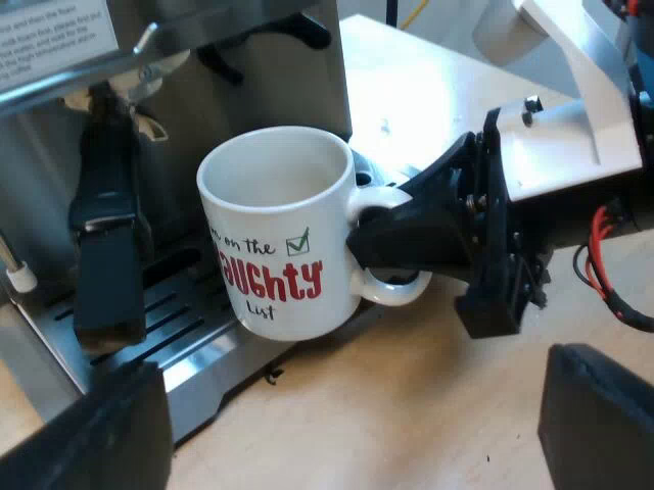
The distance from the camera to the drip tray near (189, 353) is 36.1 centimeters.
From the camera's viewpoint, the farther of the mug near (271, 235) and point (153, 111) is point (153, 111).
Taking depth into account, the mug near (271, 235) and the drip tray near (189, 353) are 10.8 centimeters apart.
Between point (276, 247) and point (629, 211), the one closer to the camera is point (629, 211).
